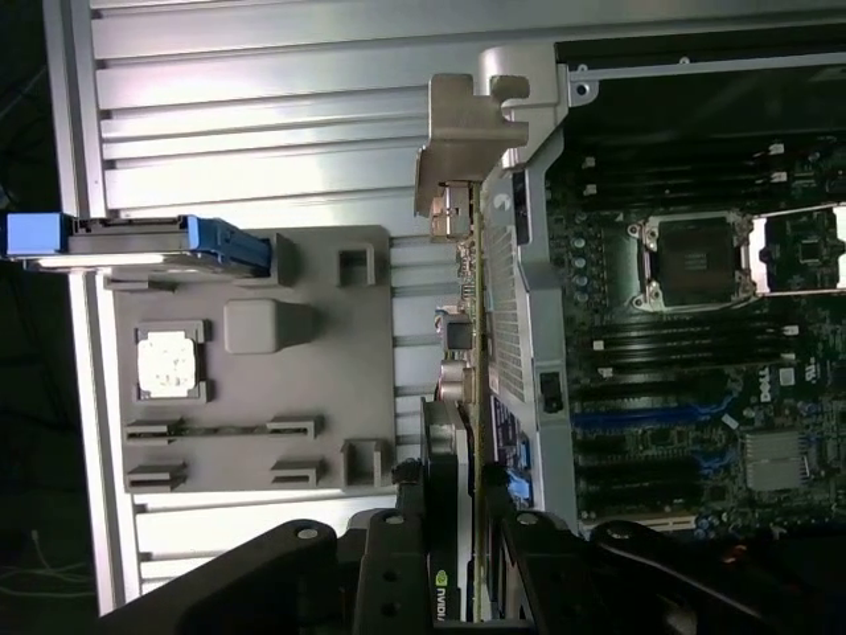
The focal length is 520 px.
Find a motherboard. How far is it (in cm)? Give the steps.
Location: (697, 252)
Opposite edges: (696, 140), (696, 537)
Span in pixels = 537 - 140 = 397 px
Real span ~ 30.6 cm
Depth = focal length * real span / span in pixels = 520 * 30.6 / 397 = 40.1 cm
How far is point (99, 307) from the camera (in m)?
0.42
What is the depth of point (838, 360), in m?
0.40
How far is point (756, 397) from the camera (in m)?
0.40
